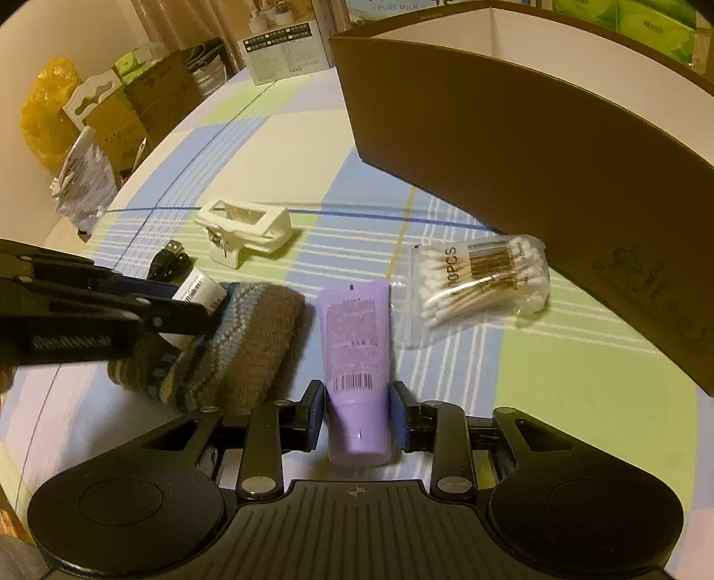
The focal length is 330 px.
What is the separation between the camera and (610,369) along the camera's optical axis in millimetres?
149

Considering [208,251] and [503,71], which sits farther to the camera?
[208,251]

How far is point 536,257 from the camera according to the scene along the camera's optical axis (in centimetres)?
16.8

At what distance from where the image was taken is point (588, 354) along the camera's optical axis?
6.19 inches

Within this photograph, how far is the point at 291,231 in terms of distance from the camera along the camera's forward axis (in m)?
0.245

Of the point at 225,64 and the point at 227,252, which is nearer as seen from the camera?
the point at 227,252

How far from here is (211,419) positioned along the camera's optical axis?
0.082 metres

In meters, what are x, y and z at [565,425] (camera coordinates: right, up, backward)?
(0.109, -0.061, -0.142)

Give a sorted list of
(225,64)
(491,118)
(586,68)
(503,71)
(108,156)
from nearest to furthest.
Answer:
1. (503,71)
2. (491,118)
3. (586,68)
4. (108,156)
5. (225,64)

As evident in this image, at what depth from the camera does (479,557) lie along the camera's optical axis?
0.038 meters

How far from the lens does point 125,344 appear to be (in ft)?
0.356

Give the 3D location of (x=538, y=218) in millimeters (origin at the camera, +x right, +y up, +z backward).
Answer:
(108, 53, -171)

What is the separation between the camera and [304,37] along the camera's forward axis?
376mm

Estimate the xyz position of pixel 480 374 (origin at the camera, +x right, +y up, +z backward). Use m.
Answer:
(0.067, -0.035, -0.168)

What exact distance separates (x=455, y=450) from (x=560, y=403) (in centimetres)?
11.7

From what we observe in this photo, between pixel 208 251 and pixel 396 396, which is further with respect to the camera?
pixel 208 251

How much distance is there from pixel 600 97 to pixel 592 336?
0.133 meters

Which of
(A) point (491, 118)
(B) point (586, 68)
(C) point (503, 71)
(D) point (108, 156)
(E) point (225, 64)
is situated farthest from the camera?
(E) point (225, 64)

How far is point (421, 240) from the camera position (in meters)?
0.222

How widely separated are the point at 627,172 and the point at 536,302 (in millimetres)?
88

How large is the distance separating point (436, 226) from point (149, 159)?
1.483 ft

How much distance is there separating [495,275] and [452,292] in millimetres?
25

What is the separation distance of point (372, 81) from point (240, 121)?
280 mm
